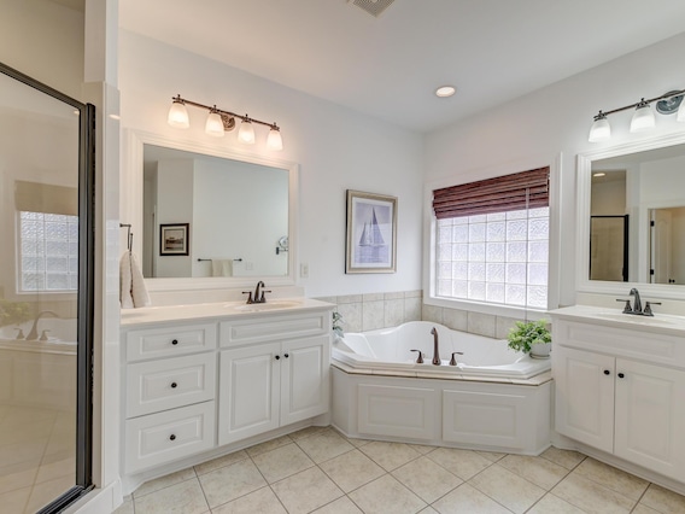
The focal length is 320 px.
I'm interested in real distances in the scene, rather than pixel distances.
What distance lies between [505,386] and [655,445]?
29.7 inches

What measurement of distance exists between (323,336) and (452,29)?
7.15 ft

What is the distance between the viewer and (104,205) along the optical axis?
1070mm

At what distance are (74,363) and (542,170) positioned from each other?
3192 mm

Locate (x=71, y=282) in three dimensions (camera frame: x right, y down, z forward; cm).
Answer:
(-100, 10, 118)

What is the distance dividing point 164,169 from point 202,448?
180 cm

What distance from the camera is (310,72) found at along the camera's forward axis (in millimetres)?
2425

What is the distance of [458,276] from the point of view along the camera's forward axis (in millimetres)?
3298

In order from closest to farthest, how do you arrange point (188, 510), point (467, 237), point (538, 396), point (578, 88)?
point (188, 510)
point (538, 396)
point (578, 88)
point (467, 237)

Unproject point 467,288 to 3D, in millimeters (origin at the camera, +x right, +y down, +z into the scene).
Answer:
(1288, 329, 3217)

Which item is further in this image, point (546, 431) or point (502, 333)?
point (502, 333)

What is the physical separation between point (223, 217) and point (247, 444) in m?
1.60

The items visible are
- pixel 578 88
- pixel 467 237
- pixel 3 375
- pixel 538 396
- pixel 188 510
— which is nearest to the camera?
pixel 3 375

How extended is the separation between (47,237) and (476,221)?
10.4 feet

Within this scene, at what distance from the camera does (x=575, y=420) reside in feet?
6.57

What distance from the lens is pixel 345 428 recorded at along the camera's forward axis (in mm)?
2246

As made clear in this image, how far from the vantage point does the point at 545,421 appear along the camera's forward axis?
2084 millimetres

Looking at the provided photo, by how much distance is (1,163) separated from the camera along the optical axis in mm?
1235

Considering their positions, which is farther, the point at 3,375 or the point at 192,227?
the point at 192,227

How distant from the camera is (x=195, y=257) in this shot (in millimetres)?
2298

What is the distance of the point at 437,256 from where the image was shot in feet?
11.5

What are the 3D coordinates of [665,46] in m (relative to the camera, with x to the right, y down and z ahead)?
(2.08, -1.36, 2.00)

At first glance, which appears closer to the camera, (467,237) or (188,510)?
(188,510)
